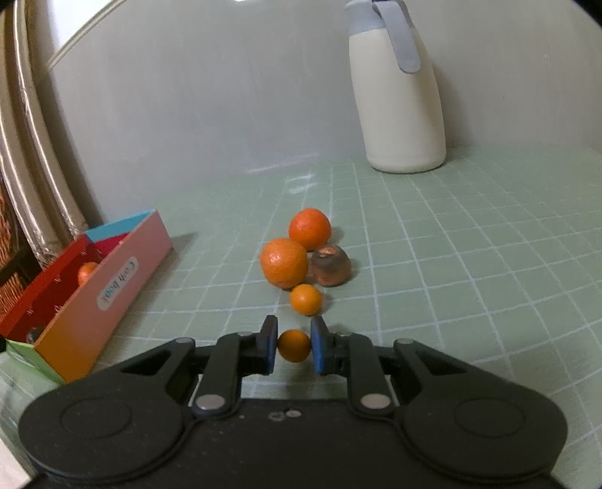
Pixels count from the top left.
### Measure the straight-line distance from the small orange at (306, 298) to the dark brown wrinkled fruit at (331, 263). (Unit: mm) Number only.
33

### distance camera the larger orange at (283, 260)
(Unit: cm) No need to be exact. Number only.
19

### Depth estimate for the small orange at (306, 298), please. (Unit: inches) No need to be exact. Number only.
7

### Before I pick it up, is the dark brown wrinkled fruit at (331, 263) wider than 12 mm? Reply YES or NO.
YES.

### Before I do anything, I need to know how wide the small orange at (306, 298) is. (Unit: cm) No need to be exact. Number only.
2

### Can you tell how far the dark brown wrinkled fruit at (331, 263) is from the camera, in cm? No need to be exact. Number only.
20

